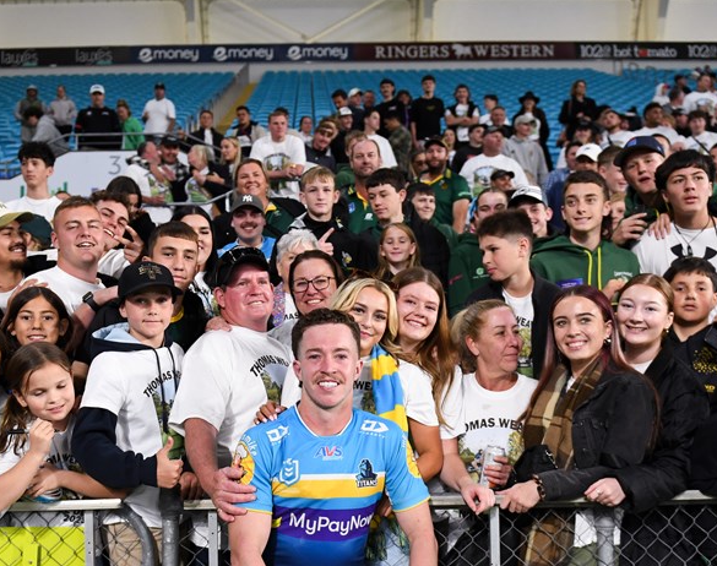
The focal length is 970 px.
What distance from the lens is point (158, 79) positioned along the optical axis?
21.6 m

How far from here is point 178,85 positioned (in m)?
20.7

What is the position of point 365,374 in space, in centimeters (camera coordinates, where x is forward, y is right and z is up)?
(364, 3, -35)

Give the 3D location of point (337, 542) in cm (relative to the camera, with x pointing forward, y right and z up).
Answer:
(314, -7, -85)

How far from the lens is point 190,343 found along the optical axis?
14.2ft

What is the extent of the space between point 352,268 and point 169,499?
7.42 feet

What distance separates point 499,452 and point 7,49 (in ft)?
71.8

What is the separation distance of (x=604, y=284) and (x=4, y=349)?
286 cm

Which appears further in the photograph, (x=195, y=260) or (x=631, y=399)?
(x=195, y=260)

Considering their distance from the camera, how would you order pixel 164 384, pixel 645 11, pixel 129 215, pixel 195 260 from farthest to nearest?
1. pixel 645 11
2. pixel 129 215
3. pixel 195 260
4. pixel 164 384

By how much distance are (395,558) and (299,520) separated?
442 mm

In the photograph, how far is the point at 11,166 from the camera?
46.7 feet

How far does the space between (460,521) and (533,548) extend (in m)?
0.28

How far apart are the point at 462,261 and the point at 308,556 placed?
259cm

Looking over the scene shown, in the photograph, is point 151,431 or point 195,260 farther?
point 195,260

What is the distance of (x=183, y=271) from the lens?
4.36 metres

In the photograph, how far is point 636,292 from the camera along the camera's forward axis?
3.75 meters

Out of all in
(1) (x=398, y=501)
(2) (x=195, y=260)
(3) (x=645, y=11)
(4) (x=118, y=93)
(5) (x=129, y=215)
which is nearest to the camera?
(1) (x=398, y=501)

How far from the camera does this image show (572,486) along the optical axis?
3.26 metres

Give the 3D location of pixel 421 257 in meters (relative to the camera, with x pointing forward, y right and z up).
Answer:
(5.86, 0.38, 0.15)

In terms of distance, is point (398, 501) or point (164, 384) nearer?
point (398, 501)

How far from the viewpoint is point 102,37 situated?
76.4 ft

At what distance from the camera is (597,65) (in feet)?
74.8
